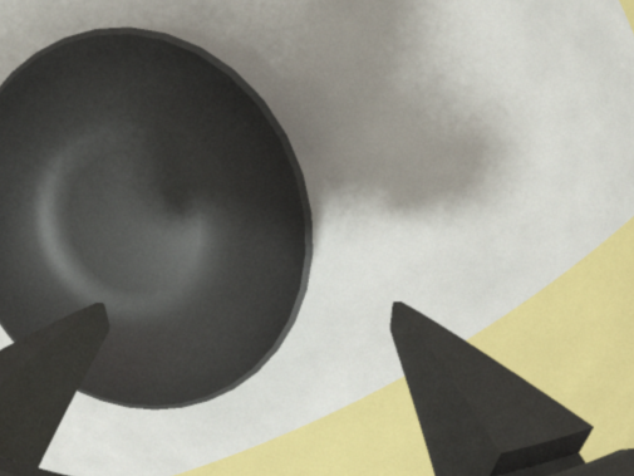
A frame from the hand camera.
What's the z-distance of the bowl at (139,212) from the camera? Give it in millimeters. 177
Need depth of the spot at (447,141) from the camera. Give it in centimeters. 18.0
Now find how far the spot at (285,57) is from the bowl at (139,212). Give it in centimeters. 10.5
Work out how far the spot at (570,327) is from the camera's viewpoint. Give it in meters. 0.220
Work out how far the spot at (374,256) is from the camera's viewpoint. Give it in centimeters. 19.5
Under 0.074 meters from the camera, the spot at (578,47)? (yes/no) no
